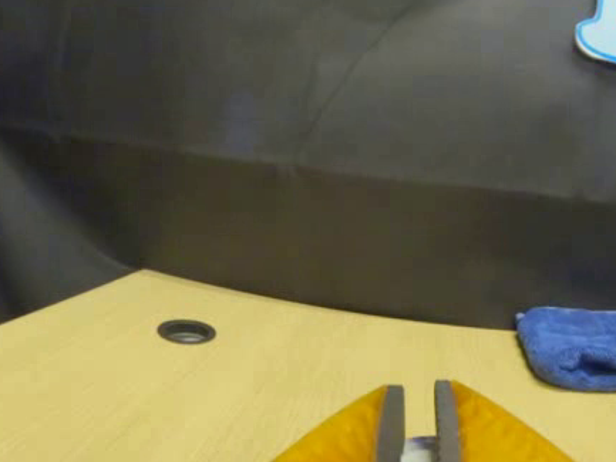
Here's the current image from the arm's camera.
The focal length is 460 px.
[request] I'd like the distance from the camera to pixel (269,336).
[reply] About 45.0 centimeters.
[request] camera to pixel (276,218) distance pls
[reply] About 53.7 centimeters.
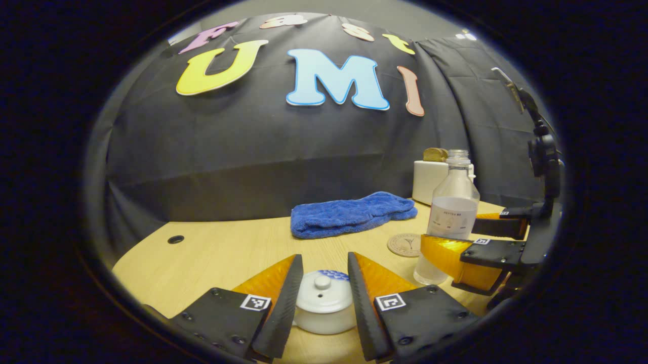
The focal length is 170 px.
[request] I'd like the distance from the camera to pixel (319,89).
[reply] About 44.3 centimeters.
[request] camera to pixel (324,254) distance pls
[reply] About 29.0 centimeters.
